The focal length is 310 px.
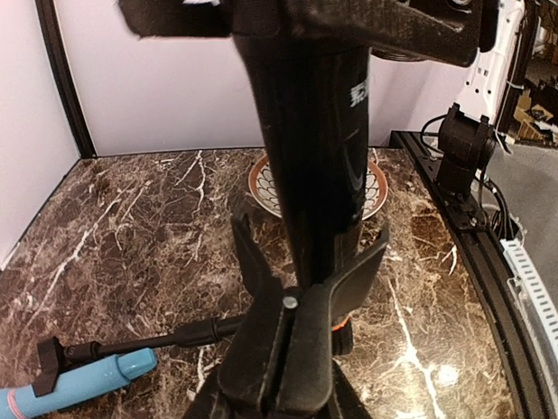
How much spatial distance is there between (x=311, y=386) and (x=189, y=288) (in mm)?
313

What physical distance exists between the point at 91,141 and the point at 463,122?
781 millimetres

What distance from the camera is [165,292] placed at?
1.142 feet

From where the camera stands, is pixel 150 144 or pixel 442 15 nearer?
pixel 442 15

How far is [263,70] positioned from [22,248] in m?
0.542

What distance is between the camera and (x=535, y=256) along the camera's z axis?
1.188 feet

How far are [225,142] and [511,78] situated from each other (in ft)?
2.232

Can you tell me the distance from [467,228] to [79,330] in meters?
0.542

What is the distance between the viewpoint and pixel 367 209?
418 millimetres

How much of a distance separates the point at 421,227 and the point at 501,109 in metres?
0.443

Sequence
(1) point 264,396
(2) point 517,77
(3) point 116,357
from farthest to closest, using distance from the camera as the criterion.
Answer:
(2) point 517,77 → (3) point 116,357 → (1) point 264,396

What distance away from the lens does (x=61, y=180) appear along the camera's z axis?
0.572m

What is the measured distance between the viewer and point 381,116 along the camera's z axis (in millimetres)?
631

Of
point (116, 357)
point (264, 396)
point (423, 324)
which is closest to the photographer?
point (264, 396)

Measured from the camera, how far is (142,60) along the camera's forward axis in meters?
0.540

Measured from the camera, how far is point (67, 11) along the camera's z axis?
0.446 metres

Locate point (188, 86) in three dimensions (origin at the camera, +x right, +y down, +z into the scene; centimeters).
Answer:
(-18.4, -25.2, 58.2)

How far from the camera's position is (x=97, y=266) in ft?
1.228

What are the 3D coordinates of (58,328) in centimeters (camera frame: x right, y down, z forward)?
(-27.2, 14.8, 29.6)

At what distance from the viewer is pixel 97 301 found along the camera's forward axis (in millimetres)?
333

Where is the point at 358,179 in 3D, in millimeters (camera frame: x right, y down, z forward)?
(28, -11, 106)

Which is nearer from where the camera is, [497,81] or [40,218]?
[497,81]
